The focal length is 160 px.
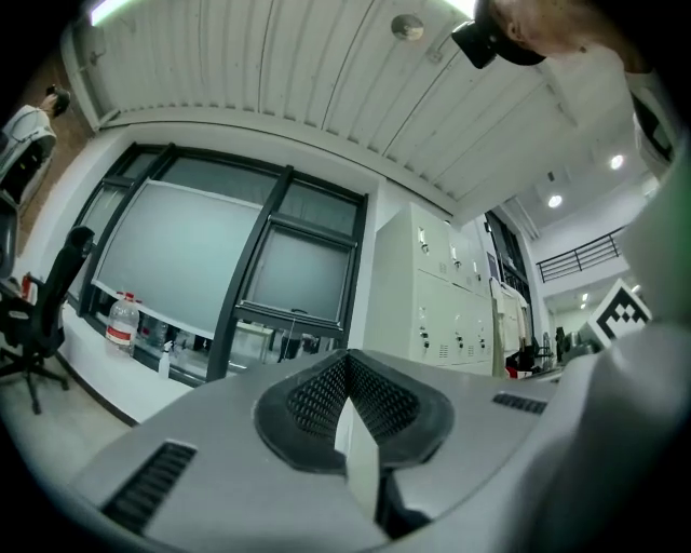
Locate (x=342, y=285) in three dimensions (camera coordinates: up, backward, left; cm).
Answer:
(-10.5, -143.7, 3.5)

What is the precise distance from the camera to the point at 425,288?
741mm

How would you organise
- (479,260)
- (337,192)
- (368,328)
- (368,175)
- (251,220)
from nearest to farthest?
(368,328)
(479,260)
(251,220)
(368,175)
(337,192)

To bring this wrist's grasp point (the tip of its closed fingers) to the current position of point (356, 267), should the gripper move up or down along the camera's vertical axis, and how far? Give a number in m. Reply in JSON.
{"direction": "up", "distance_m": 0.112}

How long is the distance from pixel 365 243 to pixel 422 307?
89.9cm

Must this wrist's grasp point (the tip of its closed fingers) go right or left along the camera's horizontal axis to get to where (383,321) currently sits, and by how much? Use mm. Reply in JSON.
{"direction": "right", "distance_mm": 189}

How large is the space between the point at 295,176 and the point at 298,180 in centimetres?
6.1

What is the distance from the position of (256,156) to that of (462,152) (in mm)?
2277

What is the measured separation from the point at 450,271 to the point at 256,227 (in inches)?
56.52

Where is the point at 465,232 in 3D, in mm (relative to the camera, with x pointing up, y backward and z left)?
(609, -2065, -1759)

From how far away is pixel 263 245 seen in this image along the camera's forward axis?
1280 mm

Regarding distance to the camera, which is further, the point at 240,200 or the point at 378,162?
the point at 378,162

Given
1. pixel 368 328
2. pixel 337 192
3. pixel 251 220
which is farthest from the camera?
pixel 337 192

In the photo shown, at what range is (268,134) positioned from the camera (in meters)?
1.240

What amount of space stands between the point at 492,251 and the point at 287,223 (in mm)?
3338

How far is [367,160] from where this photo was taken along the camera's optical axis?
154.6cm

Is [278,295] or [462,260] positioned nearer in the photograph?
[462,260]

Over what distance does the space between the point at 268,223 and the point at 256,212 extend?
0.713 feet

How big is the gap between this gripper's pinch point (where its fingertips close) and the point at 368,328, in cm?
89.7

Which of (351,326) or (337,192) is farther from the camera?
(337,192)

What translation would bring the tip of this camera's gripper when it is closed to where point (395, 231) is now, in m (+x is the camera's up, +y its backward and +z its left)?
(0.319, -0.873, -0.299)

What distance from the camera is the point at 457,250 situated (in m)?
0.969

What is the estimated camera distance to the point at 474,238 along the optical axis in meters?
2.153

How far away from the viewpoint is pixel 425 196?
1.802m

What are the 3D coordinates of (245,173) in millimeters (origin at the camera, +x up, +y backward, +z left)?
(1111, -1465, 1115)

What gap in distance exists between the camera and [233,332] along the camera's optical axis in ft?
3.436

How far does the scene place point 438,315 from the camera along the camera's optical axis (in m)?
0.732
